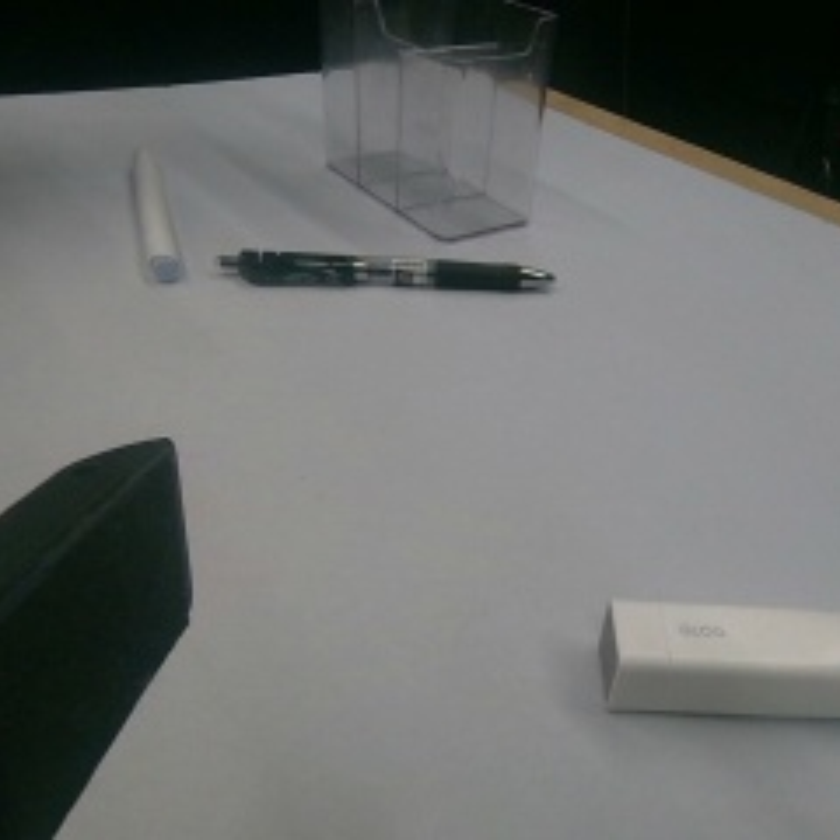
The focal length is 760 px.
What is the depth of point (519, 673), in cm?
18.5
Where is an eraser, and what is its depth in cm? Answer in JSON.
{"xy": [694, 659], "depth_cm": 16.8}
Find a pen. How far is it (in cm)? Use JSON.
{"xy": [267, 267], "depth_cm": 32.8}
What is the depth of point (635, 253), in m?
0.39
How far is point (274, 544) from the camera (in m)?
0.21
